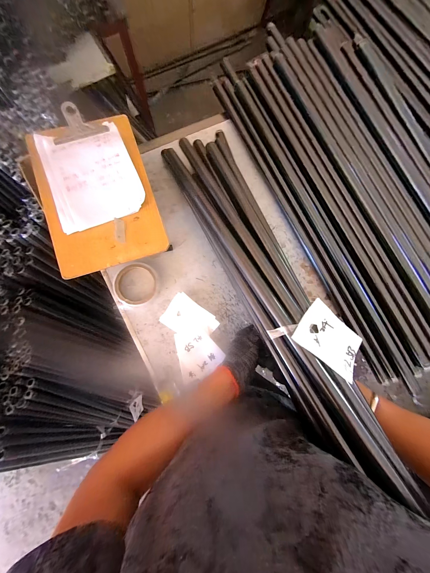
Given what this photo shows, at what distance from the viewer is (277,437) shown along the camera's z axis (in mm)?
269

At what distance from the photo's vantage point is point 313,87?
0.53 meters

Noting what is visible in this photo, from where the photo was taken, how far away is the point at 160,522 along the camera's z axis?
17.2 cm

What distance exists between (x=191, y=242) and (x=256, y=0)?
1888mm

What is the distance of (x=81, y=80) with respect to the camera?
1.692 ft

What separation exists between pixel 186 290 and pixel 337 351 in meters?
0.32

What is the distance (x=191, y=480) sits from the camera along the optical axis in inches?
7.78

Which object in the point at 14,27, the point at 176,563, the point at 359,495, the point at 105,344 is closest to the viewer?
the point at 176,563

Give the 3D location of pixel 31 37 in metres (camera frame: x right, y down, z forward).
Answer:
(-0.403, -0.546, 0.461)

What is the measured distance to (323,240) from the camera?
51.0cm

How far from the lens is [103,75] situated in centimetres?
54.2

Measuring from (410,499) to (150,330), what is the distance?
0.45m

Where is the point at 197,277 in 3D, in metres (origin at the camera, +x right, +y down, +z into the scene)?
(-0.041, -0.021, 0.492)

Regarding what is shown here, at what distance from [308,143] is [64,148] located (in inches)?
21.02

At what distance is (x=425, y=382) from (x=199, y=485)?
5.819 feet

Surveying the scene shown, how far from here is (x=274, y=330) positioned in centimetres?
32.0

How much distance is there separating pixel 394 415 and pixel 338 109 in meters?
0.67

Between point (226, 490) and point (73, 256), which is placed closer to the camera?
point (226, 490)

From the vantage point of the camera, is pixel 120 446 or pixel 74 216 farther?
pixel 74 216

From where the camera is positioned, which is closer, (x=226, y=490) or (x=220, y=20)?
(x=226, y=490)

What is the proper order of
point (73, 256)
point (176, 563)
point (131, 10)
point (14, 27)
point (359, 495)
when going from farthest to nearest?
1. point (131, 10)
2. point (14, 27)
3. point (73, 256)
4. point (359, 495)
5. point (176, 563)

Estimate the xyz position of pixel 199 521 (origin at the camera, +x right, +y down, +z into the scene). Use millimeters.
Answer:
(-12, 186, 167)

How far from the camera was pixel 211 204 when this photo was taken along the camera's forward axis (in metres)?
0.40
